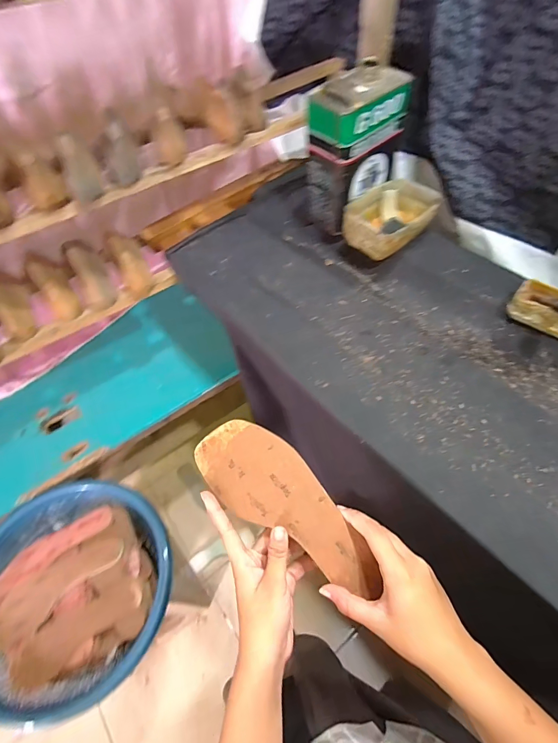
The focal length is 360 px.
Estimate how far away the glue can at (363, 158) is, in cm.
71.6
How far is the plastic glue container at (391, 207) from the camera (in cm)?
73.9
